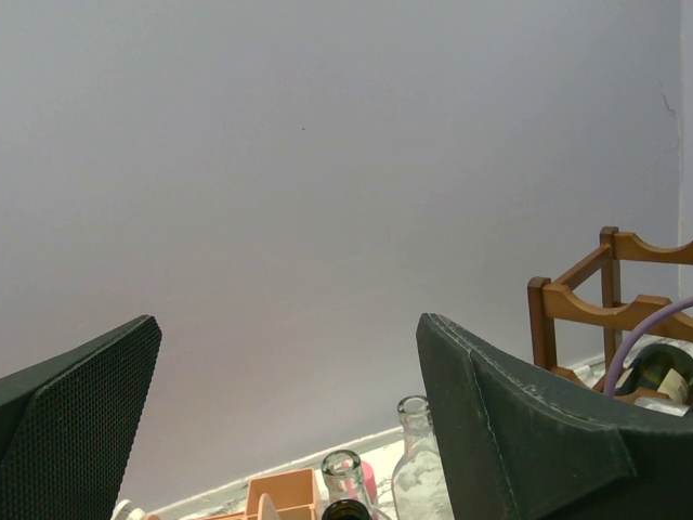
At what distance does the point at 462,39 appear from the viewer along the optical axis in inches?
25.83

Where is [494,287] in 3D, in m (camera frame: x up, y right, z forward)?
(-0.045, 0.236, 0.771)

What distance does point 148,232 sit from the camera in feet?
1.938

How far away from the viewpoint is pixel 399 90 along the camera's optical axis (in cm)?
64.6

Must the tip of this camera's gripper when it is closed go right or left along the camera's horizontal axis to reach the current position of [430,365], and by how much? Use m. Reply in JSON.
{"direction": "right", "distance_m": 0.043}

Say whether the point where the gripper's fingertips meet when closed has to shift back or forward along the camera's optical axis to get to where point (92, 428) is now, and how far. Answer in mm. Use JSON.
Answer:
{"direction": "back", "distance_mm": 50}

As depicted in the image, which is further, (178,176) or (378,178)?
(378,178)

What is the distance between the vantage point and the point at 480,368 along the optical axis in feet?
0.333

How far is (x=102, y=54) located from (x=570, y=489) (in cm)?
62.3

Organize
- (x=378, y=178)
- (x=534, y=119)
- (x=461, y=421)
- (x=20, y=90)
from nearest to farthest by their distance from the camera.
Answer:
(x=461, y=421), (x=20, y=90), (x=378, y=178), (x=534, y=119)

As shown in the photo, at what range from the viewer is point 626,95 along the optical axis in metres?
0.759

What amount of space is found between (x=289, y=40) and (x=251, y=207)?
216 mm

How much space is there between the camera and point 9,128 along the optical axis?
517 mm

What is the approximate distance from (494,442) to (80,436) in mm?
84

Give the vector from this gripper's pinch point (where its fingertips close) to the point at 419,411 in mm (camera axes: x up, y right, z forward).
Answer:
(-102, 77, 235)

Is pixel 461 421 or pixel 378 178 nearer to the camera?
pixel 461 421

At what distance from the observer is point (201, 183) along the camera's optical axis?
0.596m

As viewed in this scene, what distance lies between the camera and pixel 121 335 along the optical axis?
116 millimetres

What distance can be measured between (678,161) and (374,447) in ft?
2.271

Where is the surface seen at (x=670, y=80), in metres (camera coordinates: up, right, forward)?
(0.283, 0.511, 0.779)

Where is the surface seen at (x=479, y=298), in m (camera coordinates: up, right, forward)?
(-0.062, 0.211, 0.767)

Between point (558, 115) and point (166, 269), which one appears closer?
point (166, 269)

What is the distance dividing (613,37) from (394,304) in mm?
515

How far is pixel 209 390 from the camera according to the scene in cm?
66.6

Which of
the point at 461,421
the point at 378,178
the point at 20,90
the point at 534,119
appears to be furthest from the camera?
the point at 534,119

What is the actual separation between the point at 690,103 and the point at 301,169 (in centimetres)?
64.9

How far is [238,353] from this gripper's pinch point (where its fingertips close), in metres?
0.549
